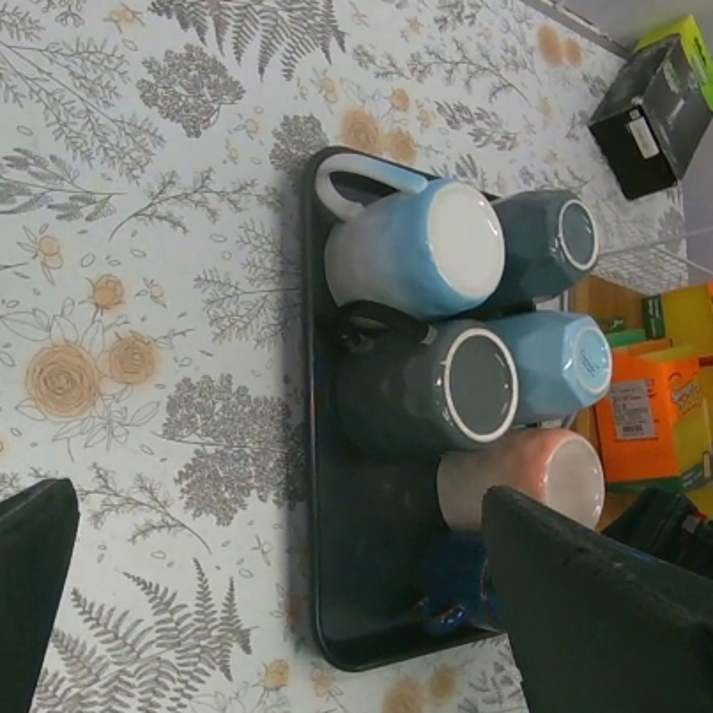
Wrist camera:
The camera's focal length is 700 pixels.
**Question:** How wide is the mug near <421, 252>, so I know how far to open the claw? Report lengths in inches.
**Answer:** The breadth of the mug near <421, 252> is about 4.4 inches.

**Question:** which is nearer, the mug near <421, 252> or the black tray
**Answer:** Of the mug near <421, 252> and the black tray, the one in front from the camera's view is the mug.

